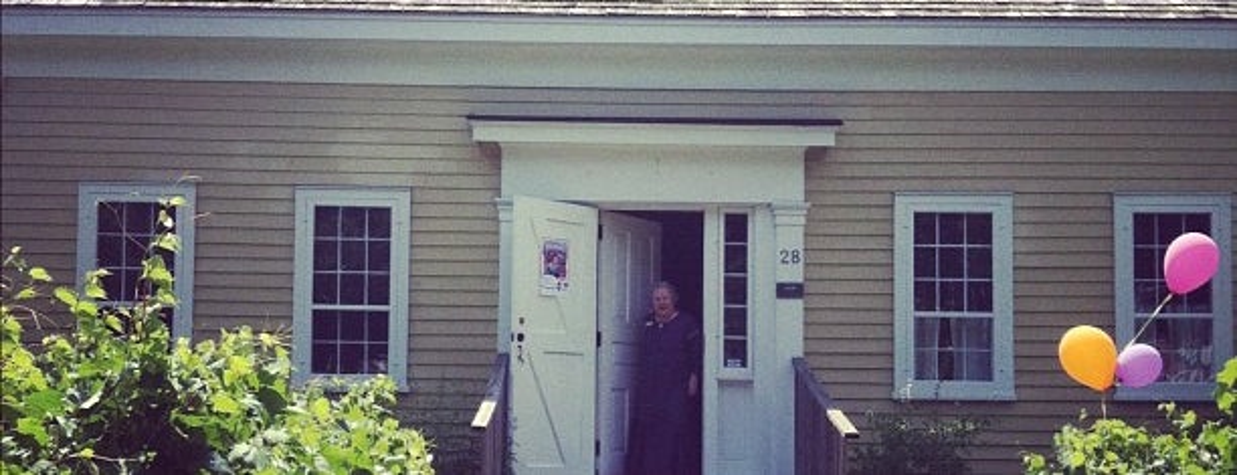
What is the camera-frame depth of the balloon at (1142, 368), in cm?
918.0
